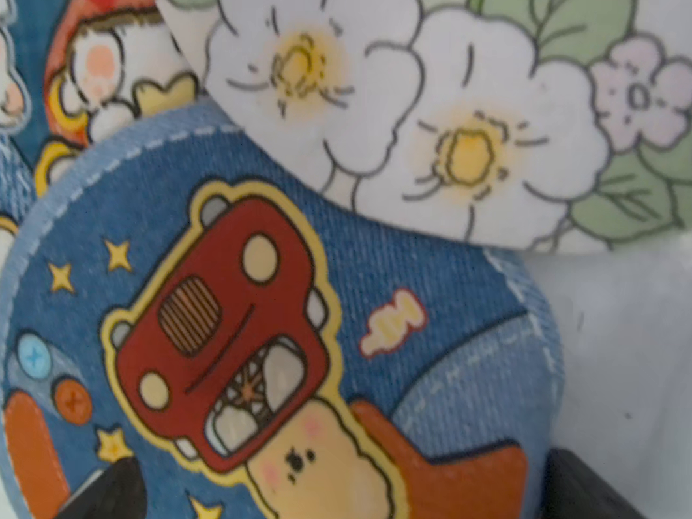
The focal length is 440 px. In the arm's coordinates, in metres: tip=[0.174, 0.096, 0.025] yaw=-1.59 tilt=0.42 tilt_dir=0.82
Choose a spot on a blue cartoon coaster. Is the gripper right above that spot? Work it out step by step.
Blue cartoon coaster: pixel (317, 364)
Spot straight below the gripper: (341, 479)
Gap right in the image ≈ -0.006 m
Gap up in the image ≈ 0.024 m
Image right, in the arm's axes = (cos(yaw), sin(yaw)) = (cos(-1.59), sin(-1.59)) = (-0.019, -1.000)
Image up, in the arm's axes = (-sin(yaw), cos(yaw)) = (1.000, -0.019)
Move = gap right × image right + gap up × image up = -0.006 × (-0.019, -1.000) + 0.024 × (1.000, -0.019) = (0.024, 0.006) m
Goal = tip + move = (0.174, 0.096) + (0.024, 0.006) = (0.198, 0.102) m
Length of the move = √(0.024² + 0.006²) = 0.025 m
Lined up (within 0.02 m)? 0.025 ≥ 0.02, so no
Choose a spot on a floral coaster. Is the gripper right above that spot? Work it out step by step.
Floral coaster: pixel (539, 46)
Spot straight below the gripper: (341, 479)
Gap right in the image ≈ 0.033 m
Gap up in the image ≈ 0.084 m
Image right, in the arm's axes = (cos(yaw), sin(yaw)) = (cos(-1.59), sin(-1.59)) = (-0.019, -1.000)
Image up, in the arm's axes = (-sin(yaw), cos(yaw)) = (1.000, -0.019)
Move = gap right × image right + gap up × image up = 0.033 × (-0.019, -1.000) + 0.084 × (1.000, -0.019) = (0.083, -0.035) m
Goal = tip + move = (0.174, 0.096) + (0.083, -0.035) = (0.257, 0.061) m
Length of the move = √(0.083² + (-0.035)²) = 0.090 m
Lined up (within 0.02 m)? 0.090 ≥ 0.02, so no
